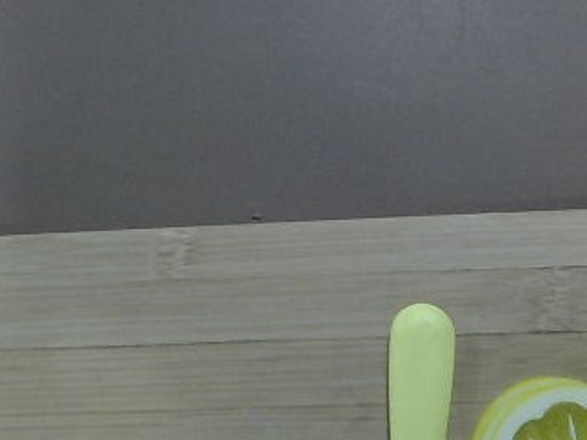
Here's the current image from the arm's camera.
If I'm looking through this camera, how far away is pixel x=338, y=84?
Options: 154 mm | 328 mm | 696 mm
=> 328 mm
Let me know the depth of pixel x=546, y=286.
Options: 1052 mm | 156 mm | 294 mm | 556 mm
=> 294 mm
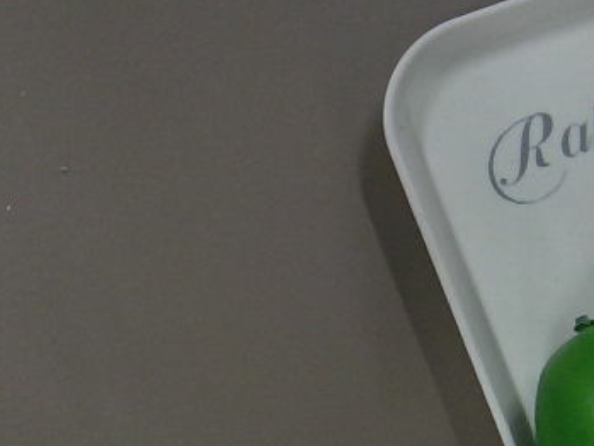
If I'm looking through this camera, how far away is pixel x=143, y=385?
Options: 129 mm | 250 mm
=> 250 mm
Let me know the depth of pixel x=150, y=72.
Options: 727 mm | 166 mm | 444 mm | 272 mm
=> 272 mm
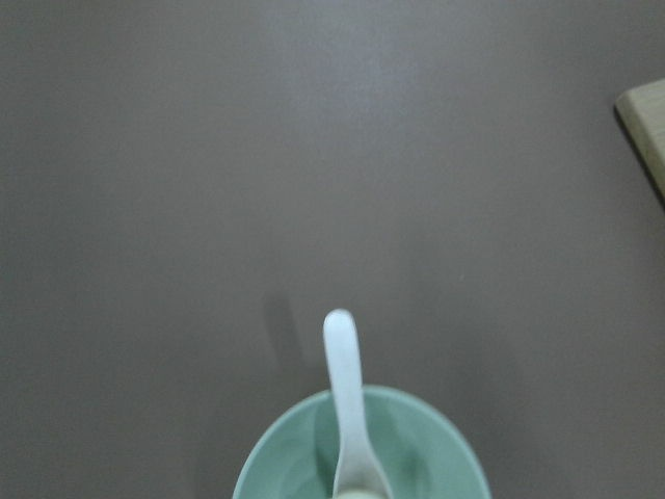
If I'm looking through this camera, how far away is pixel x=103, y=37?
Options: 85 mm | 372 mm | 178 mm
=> 372 mm
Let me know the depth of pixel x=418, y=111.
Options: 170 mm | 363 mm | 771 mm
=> 363 mm
